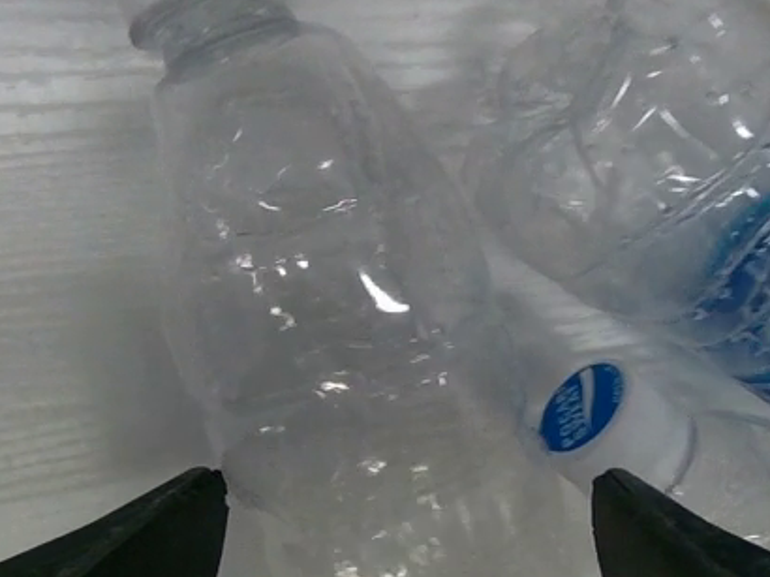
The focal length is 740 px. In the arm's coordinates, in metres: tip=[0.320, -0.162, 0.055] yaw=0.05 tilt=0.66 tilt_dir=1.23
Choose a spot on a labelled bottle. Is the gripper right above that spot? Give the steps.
Labelled bottle: at (342, 348)
Spot straight below the gripper: (395, 458)
Offset right in the picture ~ -0.011 m
Offset up in the picture ~ 0.026 m
Picture right, in the arm's axes = (cos(yaw), sin(yaw)) = (cos(0.05), sin(0.05)) = (0.999, 0.050)
Picture up, in the arm's axes = (-sin(yaw), cos(yaw)) = (-0.050, 0.999)
Move = offset right * picture right + offset up * picture up = -0.011 * (0.999, 0.050) + 0.026 * (-0.050, 0.999) = (-0.012, 0.025) m
New position = tip + move = (0.320, -0.162) + (-0.012, 0.025) = (0.308, -0.137) m
Distance to move = sqrt((-0.012)**2 + 0.025**2) = 0.028 m
Lined up (within 0.02 m)? 0.028 >= 0.02, so no
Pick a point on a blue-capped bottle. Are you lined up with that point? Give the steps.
Blue-capped bottle: at (677, 162)
Spot straight below the gripper: (395, 458)
Offset right in the picture ~ 0.050 m
Offset up in the picture ~ 0.061 m
Picture right, in the arm's axes = (cos(yaw), sin(yaw)) = (cos(0.05), sin(0.05)) = (0.999, 0.050)
Picture up, in the arm's axes = (-sin(yaw), cos(yaw)) = (-0.050, 0.999)
Move = offset right * picture right + offset up * picture up = 0.050 * (0.999, 0.050) + 0.061 * (-0.050, 0.999) = (0.047, 0.063) m
New position = tip + move = (0.320, -0.162) + (0.047, 0.063) = (0.367, -0.099) m
Distance to move = sqrt(0.047**2 + 0.063**2) = 0.079 m
Lined up (within 0.02 m)? 0.079 >= 0.02, so no
